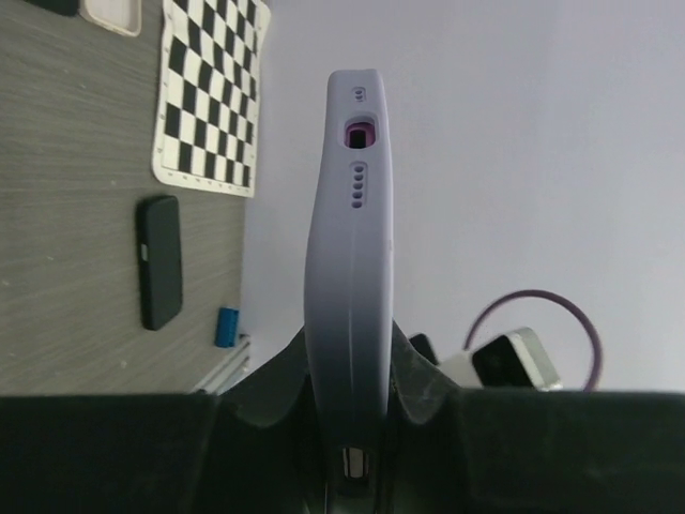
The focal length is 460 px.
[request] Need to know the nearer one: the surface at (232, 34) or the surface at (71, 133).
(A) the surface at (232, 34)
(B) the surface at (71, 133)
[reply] (B)
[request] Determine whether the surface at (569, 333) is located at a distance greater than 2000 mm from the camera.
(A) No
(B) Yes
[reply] (A)
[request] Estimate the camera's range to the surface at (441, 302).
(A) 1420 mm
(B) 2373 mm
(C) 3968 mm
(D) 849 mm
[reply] (D)
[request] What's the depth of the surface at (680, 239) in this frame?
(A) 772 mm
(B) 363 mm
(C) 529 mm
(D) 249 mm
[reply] (A)
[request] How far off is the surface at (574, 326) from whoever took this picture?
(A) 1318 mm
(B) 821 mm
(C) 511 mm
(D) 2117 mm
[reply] (B)
